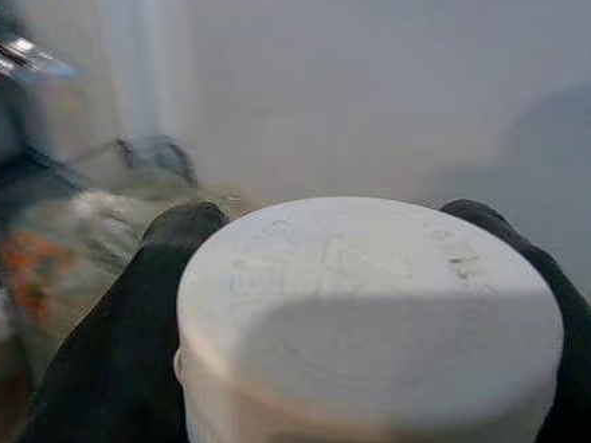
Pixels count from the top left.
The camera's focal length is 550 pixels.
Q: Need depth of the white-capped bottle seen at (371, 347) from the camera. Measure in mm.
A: Approximately 57 millimetres
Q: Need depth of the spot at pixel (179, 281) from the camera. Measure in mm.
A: Approximately 66 millimetres
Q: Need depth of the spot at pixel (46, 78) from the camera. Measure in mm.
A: Approximately 407 millimetres
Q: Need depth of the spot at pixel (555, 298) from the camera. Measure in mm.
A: Approximately 66 millimetres
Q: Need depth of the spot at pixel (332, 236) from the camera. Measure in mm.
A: Approximately 67 millimetres
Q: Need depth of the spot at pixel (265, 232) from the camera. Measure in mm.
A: Approximately 67 millimetres
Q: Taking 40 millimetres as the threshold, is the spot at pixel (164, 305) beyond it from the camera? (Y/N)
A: Y
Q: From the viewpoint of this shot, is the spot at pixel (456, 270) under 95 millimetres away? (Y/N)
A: Y
